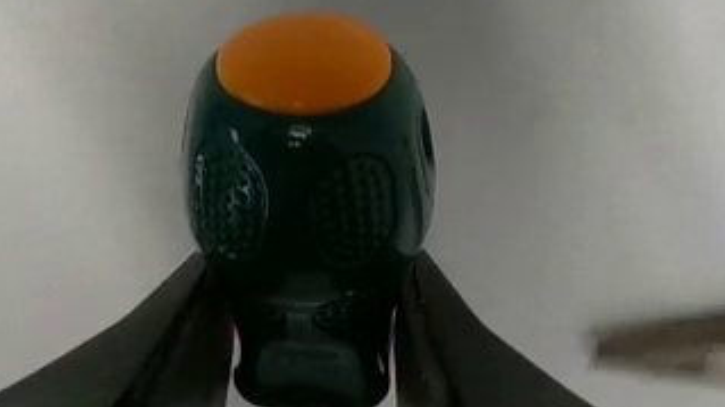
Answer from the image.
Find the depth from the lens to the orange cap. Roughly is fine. 4 in
